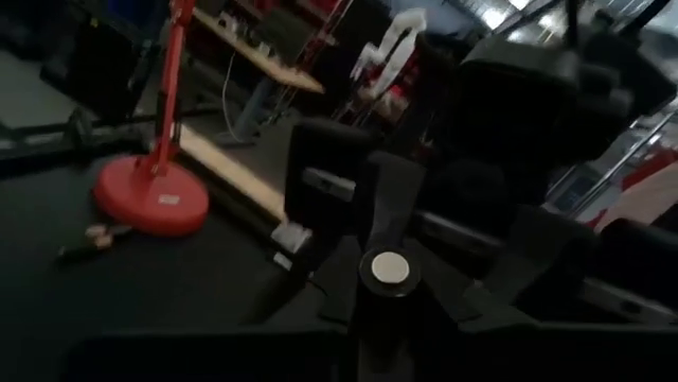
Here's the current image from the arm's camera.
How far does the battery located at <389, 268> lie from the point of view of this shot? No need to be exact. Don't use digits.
Eight centimetres
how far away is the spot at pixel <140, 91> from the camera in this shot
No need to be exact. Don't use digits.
Two hundred nine centimetres
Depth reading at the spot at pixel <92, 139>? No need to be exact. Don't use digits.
Forty-eight centimetres
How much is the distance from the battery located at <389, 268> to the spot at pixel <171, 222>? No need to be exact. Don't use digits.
Forty-four centimetres
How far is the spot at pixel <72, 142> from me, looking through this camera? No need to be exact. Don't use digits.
Forty-seven centimetres
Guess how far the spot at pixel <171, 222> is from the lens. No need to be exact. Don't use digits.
Forty-five centimetres
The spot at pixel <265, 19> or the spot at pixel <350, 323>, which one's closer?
The spot at pixel <350, 323>
